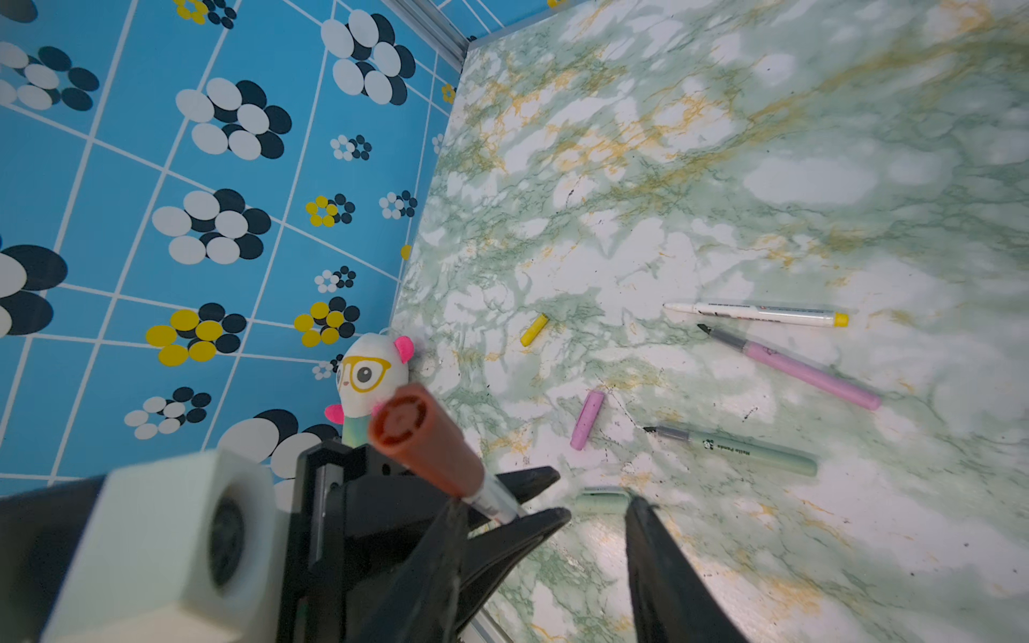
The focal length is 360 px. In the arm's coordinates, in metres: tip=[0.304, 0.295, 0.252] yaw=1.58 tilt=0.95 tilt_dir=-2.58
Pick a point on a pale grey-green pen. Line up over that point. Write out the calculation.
Pale grey-green pen: at (740, 451)
Where the gripper would land: (717, 466)
Error right in the picture ≈ 0.018 m
Error up in the picture ≈ 0.012 m
Picture right, in the arm's axes = (cos(yaw), sin(yaw)) = (cos(1.58), sin(1.58)) = (-0.009, 1.000)
Picture up, in the arm's axes = (-sin(yaw), cos(yaw)) = (-1.000, -0.009)
Move = error right * picture right + error up * picture up = 0.018 * (-0.009, 1.000) + 0.012 * (-1.000, -0.009) = (-0.012, 0.018) m
New position = tip + move = (0.304, 0.295) + (-0.012, 0.018) = (0.292, 0.313) m
Distance to move = sqrt((-0.012)^2 + 0.018^2) = 0.022 m
Lined up before the move (within 0.02 m)? 0.022 >= 0.02, so no
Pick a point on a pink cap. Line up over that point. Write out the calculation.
Pink cap: at (588, 419)
Where the gripper would land: (717, 466)
Error right in the picture ≈ -0.108 m
Error up in the picture ≈ 0.035 m
Picture right, in the arm's axes = (cos(yaw), sin(yaw)) = (cos(1.58), sin(1.58)) = (-0.009, 1.000)
Picture up, in the arm's axes = (-sin(yaw), cos(yaw)) = (-1.000, -0.009)
Move = error right * picture right + error up * picture up = -0.108 * (-0.009, 1.000) + 0.035 * (-1.000, -0.009) = (-0.034, -0.108) m
New position = tip + move = (0.304, 0.295) + (-0.034, -0.108) = (0.270, 0.187) m
Distance to move = sqrt((-0.034)^2 + (-0.108)^2) = 0.113 m
Lined up before the move (within 0.02 m)? 0.113 >= 0.02, so no
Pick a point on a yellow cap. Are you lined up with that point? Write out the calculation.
Yellow cap: at (534, 328)
Where the gripper would land: (717, 466)
Error right in the picture ≈ -0.171 m
Error up in the picture ≈ 0.129 m
Picture right, in the arm's axes = (cos(yaw), sin(yaw)) = (cos(1.58), sin(1.58)) = (-0.009, 1.000)
Picture up, in the arm's axes = (-sin(yaw), cos(yaw)) = (-1.000, -0.009)
Move = error right * picture right + error up * picture up = -0.171 * (-0.009, 1.000) + 0.129 * (-1.000, -0.009) = (-0.127, -0.172) m
New position = tip + move = (0.304, 0.295) + (-0.127, -0.172) = (0.177, 0.123) m
Distance to move = sqrt((-0.127)^2 + (-0.172)^2) = 0.214 m
Lined up (within 0.02 m)? 0.214 >= 0.02, so no
